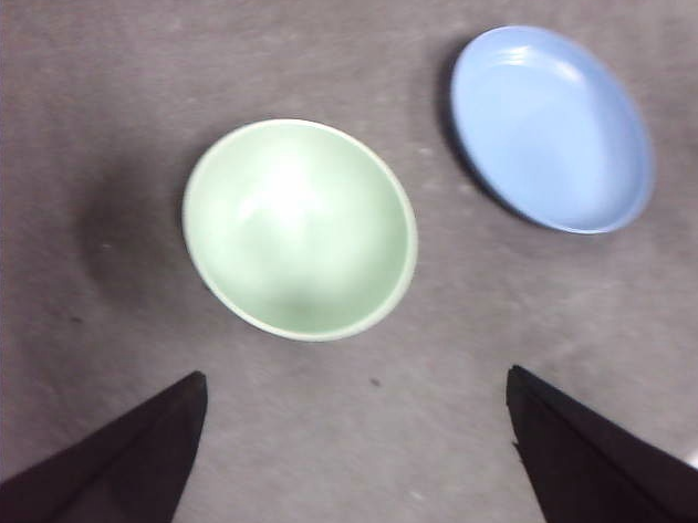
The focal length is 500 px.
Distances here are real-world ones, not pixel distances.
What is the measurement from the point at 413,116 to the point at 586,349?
235 mm

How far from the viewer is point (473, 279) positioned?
0.39 metres

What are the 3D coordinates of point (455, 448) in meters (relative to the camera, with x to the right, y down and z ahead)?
(0.072, 0.126, 0.339)

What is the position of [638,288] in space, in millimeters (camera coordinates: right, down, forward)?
(253, 23, 436)

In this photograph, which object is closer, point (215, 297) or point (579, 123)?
point (215, 297)

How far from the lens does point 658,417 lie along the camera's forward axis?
1.311 feet

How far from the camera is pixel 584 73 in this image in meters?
0.48

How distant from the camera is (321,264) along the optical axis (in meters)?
0.34

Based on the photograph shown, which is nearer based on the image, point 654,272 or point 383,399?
point 383,399

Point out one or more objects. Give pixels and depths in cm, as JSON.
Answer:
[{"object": "bowl", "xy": [298, 228], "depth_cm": 35.0}, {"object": "plate", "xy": [550, 128], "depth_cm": 45.6}]

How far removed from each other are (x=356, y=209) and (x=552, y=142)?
22.2 cm

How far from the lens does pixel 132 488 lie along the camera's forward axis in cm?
9.0

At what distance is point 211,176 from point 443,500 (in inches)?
9.83

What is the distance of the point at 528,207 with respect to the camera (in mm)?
417

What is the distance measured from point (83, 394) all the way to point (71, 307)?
0.05 metres

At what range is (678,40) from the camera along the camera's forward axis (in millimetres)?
575

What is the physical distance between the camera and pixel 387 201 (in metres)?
0.33
